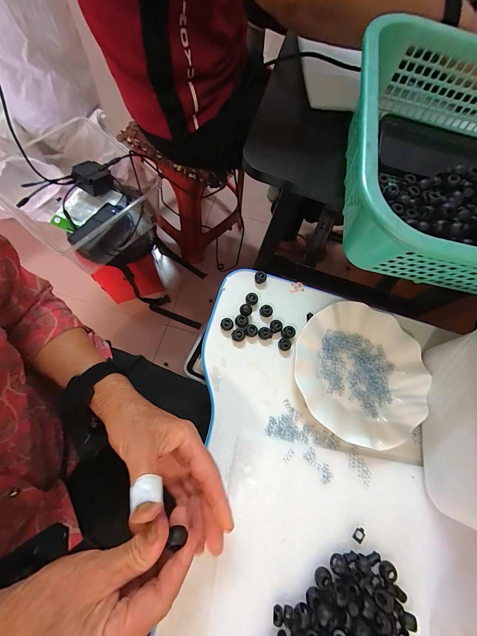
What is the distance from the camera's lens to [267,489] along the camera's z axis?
0.992 feet

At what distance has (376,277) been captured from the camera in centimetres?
53.6

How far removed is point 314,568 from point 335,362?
0.765 feet

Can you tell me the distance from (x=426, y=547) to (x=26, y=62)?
1.515 metres

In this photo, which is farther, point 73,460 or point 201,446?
point 73,460

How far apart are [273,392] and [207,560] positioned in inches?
7.73

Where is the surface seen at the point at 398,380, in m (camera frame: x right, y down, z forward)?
(0.224, 0.087, 0.360)

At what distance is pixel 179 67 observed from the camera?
1.606 feet

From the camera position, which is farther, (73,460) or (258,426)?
(73,460)

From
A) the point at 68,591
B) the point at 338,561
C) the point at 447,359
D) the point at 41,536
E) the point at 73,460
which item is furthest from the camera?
the point at 73,460

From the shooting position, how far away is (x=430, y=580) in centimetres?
29.0

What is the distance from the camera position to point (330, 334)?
36.7cm

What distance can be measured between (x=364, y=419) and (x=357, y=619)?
7.50 inches

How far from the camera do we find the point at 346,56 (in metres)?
0.348

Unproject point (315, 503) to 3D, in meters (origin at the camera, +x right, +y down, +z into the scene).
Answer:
(0.090, 0.217, 0.300)

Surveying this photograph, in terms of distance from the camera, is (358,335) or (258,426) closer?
(258,426)

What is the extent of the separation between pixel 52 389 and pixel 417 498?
491 mm

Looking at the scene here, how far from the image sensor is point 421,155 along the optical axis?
16.85 inches

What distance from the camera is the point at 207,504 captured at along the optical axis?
23.9cm

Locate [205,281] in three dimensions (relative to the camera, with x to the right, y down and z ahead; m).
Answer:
(-0.137, -0.156, 1.086)

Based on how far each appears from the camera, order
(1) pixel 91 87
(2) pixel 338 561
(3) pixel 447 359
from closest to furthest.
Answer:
(2) pixel 338 561, (3) pixel 447 359, (1) pixel 91 87

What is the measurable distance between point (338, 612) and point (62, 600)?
10.29 inches

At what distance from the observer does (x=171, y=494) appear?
267 millimetres
